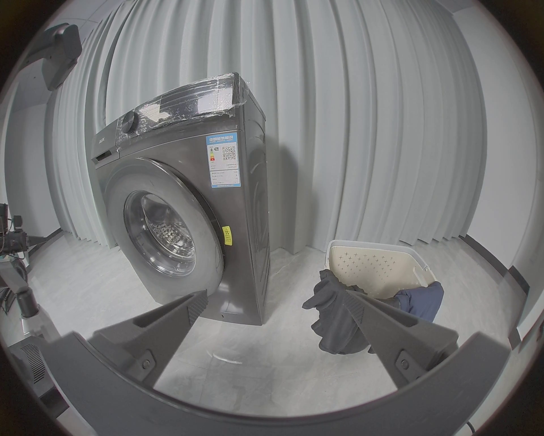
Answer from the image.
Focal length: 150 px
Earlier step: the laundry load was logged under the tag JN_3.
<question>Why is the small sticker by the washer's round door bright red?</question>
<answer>It's yellow, not red.</answer>
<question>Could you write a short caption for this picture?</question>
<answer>A gripper faces a dark front-loading washer and a basket with dark clothes draped over it.</answer>
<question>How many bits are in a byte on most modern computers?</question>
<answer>Eight bits.</answer>
<question>Please tell me the depth of point (360, 257) as seen from the camera. Answer in a sentence.</question>
<answer>Relative to the camera, point (360, 257) sits at a depth of 0.534 m.</answer>
<question>In the actual world, the washing machine @ (182, 198) is how far from point (366, 202)? Answer in a sentence.</question>
<answer>The vector from the washing machine @ (182, 198) to point (366, 202) has a length of 0.984 m.</answer>
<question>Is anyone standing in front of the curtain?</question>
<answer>No, there is no person in front of the curtain.</answer>
<question>Say the depth of the washing machine @ (182, 198). Tell me briefly.</question>
<answer>The washing machine @ (182, 198) sits 0.279 m from the camera.</answer>
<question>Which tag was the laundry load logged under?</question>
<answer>The laundry load was logged under the tag JN_3.</answer>
